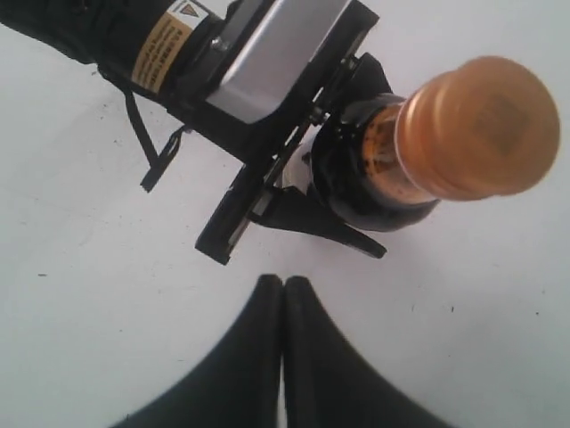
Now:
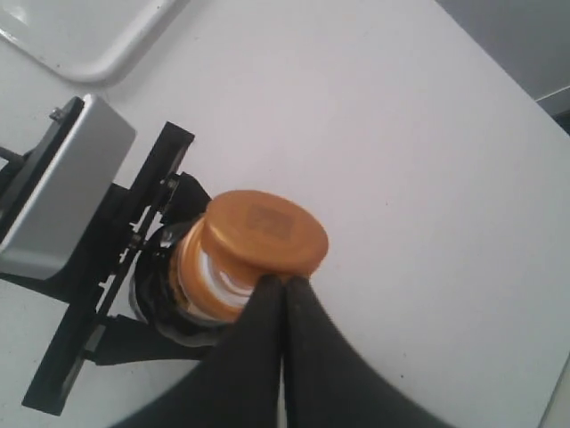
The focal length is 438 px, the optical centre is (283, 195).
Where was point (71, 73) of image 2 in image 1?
out of view
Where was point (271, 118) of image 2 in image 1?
[428, 27]
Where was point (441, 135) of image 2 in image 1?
out of view
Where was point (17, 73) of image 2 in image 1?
out of view
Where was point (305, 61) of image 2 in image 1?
out of view
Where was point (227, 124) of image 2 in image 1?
[382, 30]
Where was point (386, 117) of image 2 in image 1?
[558, 39]
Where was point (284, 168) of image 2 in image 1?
hidden
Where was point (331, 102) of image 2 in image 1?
[497, 16]
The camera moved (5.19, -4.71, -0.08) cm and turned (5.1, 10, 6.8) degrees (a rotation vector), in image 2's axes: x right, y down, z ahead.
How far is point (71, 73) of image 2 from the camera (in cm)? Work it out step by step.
Same point in image 1: out of view, so can't triangulate
Depth by eye ≈ 36.3 cm
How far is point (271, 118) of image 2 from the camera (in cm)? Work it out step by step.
Same point in image 1: (428, 27)
Lens distortion: small
Corrected for the turn = (428, 27) rotated by (-5.1, -10, -6.8) degrees = (327, 65)
Parallax in x = 327 - 271 = 56 px
Pixels from centre = 327 - 283 = 44 px
Depth = (focal length * move right - pixels from centre * move ahead) / parallax = (438 * 5.19 - 44 * (-0.08)) / 56 = (2273.22 - (-3.52)) / 56 = 2276.74 / 56 = 40.7 cm
